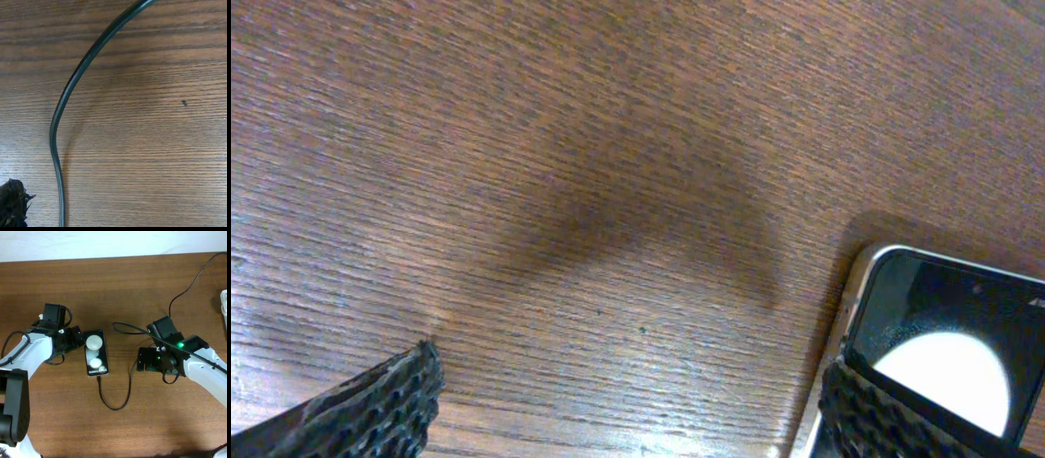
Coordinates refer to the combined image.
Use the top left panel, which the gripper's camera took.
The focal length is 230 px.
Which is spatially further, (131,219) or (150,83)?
(131,219)

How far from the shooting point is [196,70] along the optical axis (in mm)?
143

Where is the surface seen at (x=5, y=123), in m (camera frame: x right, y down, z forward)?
(-0.085, 0.008, 0.188)

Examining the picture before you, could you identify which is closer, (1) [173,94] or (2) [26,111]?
(1) [173,94]

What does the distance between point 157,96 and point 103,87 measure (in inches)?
1.53

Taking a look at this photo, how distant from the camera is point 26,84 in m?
0.18

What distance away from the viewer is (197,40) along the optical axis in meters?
0.14

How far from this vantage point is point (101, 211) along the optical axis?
0.610 ft

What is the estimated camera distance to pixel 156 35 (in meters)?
0.14

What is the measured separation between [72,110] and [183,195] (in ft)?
0.34

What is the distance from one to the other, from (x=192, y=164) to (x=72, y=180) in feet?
0.31

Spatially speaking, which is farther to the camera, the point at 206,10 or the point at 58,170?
the point at 58,170

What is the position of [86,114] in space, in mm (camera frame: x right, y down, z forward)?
(-20, 1, 170)

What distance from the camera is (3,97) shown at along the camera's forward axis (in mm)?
183

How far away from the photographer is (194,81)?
0.14 meters

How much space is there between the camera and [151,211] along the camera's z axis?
17.5cm

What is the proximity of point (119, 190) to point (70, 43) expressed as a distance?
0.12 metres
